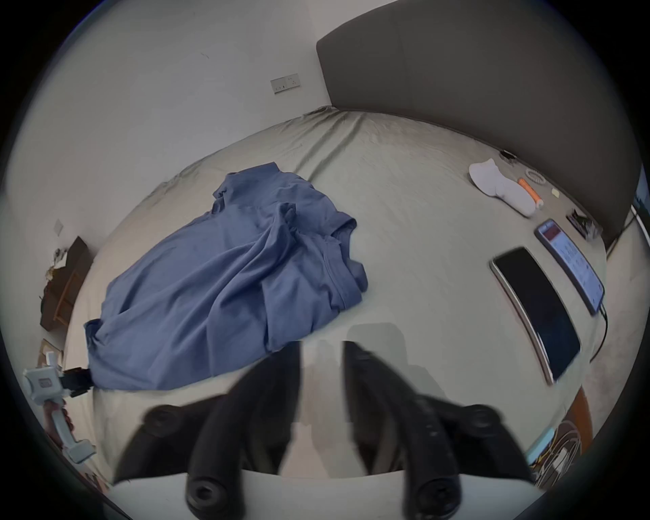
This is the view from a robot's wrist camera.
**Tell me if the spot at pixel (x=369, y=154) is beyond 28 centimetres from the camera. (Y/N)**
Y

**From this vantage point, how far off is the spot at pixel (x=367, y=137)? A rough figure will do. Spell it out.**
Forty-six centimetres

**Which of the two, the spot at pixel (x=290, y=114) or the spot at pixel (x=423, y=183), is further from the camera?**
The spot at pixel (x=290, y=114)

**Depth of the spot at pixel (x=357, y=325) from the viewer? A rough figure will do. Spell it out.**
Sixteen centimetres

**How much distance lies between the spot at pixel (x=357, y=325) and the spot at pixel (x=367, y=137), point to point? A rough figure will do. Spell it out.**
Fifty-one centimetres

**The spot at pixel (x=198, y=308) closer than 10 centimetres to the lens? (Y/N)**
N

